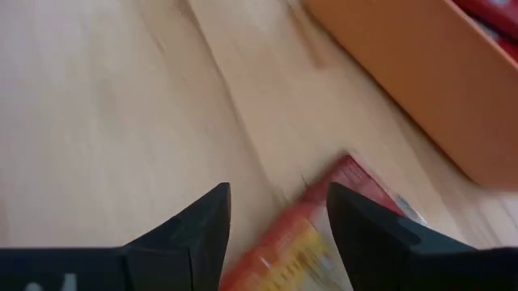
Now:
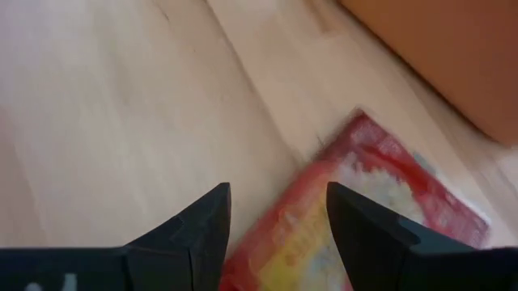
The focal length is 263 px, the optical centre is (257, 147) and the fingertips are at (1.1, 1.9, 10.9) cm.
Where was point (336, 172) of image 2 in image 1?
[317, 214]
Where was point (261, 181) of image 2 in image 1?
[242, 217]
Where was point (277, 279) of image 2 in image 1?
out of view
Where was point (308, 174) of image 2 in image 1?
[290, 213]
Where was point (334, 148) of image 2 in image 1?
[318, 189]
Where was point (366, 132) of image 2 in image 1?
[350, 173]
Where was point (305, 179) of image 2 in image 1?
[286, 218]
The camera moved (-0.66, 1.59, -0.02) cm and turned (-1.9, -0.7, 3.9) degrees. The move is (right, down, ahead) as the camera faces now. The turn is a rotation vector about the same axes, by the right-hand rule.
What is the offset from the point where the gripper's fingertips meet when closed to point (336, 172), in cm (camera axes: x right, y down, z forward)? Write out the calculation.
Same point in image 1: (317, 214)
Lens distortion: small
With the camera's turn undone = (317, 214) rotated by (1.9, 0.7, -3.9) degrees = (324, 201)
Disparity in y = 201 - 172 = 29 px
Pixels from centre = 201 - 147 = 54 px
Depth = (focal length * move down - pixels from centre * move ahead) / disparity = (263 * 1.59 - 54 * (-0.02)) / 29 = (418.17 - (-1.08)) / 29 = 419.25 / 29 = 14.5 cm
Right of the camera = (x - centre x) * depth / focal length = (336 - 257) * 14.5 / 263 = 4.4 cm
Down from the camera = (y - centre y) * depth / focal length = (172 - 147) * 14.5 / 263 = 1.4 cm
From the fingertips = (right, down, depth) - fingertips = (4.4, 1.4, 14.5) - (1.1, 1.9, 10.9) = (3.3, -0.5, 3.6) cm
Between the fingers? no
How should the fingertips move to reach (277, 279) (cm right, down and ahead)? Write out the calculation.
Same point in image 1: out of view, so can't triangulate
Estimated depth: about 11.2 cm
Right of the camera = (x - centre x) * depth / focal length = (277 - 257) * 11.2 / 263 = 0.9 cm
Down from the camera = (y - centre y) * depth / focal length = (279 - 147) * 11.2 / 263 = 5.6 cm
From the fingertips = (right, down, depth) - fingertips = (0.9, 5.6, 11.2) - (1.1, 1.9, 10.9) = (-0.2, 3.7, 0.3) cm
Between the fingers? no
